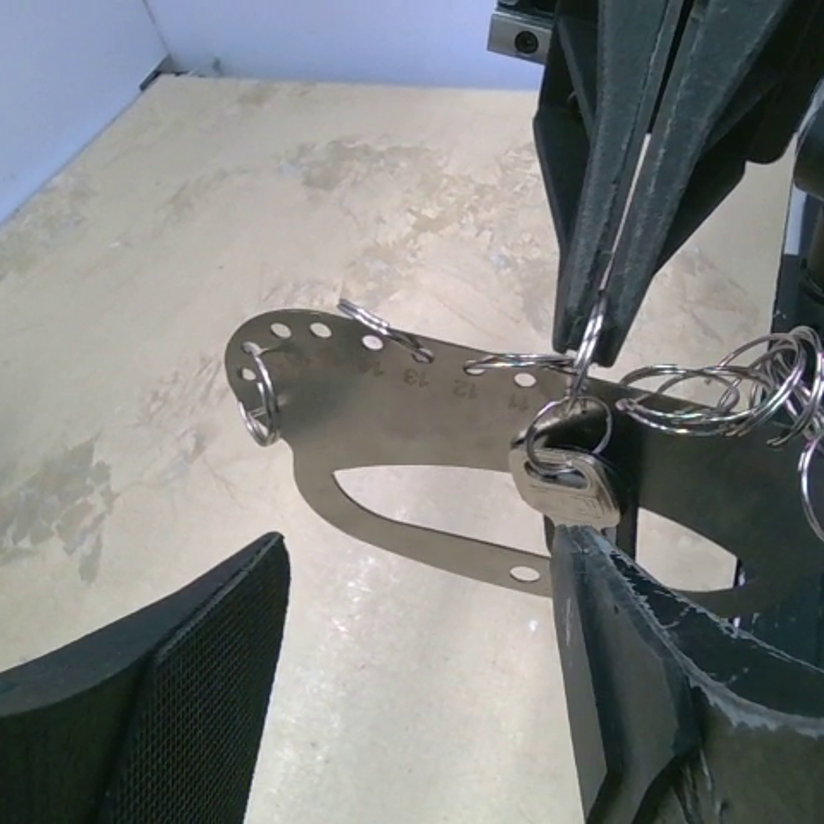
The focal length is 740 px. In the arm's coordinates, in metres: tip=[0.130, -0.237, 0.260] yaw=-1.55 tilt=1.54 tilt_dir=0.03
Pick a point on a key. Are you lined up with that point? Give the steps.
Key: pixel (572, 493)
Spot straight below the gripper: (532, 812)
Offset right in the picture ≈ 0.029 m
Offset up in the picture ≈ 0.008 m
Picture right, in the arm's axes = (cos(yaw), sin(yaw)) = (cos(-1.55), sin(-1.55)) = (0.021, -1.000)
Picture up, in the arm's axes = (-sin(yaw), cos(yaw)) = (1.000, 0.021)
Move = offset right * picture right + offset up * picture up = 0.029 * (0.021, -1.000) + 0.008 * (1.000, 0.021) = (0.009, -0.029) m
Target = tip + move = (0.130, -0.237) + (0.009, -0.029) = (0.139, -0.266) m
Length of the move = sqrt(0.009^2 + (-0.029)^2) = 0.030 m
Lined up (within 0.02 m)? 0.030 >= 0.02, so no
